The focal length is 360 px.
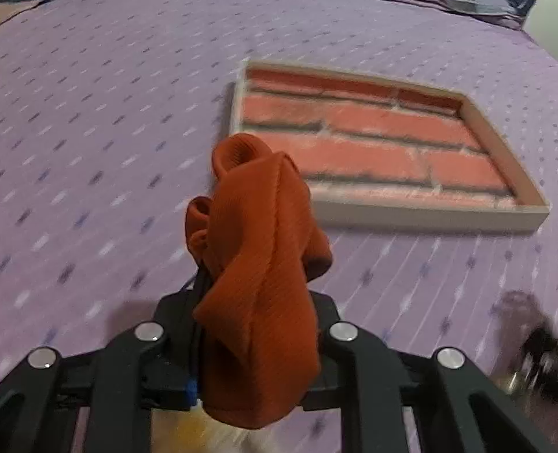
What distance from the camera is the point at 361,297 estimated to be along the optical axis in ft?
0.814

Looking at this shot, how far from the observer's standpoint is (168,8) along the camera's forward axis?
0.630 metres

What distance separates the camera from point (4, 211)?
23.7cm

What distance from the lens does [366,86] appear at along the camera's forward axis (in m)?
0.443

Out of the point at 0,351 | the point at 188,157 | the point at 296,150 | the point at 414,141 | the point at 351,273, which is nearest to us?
the point at 0,351

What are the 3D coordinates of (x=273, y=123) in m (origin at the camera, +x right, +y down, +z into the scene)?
(-0.005, -0.112, 0.377)

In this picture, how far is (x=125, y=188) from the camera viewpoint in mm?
280

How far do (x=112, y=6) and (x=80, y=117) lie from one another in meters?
0.487

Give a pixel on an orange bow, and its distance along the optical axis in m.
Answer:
(260, 289), 0.071 m

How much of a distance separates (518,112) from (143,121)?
629 mm

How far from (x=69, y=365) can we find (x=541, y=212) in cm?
39.2

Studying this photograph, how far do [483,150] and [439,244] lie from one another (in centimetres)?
21.2

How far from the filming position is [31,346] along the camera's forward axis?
17.6 centimetres

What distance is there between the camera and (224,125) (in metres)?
0.364

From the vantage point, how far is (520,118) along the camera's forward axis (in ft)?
1.689

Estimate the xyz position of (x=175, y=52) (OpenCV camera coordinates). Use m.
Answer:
(-0.155, -0.261, 0.478)

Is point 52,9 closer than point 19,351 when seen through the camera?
No

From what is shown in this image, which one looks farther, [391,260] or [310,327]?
[391,260]
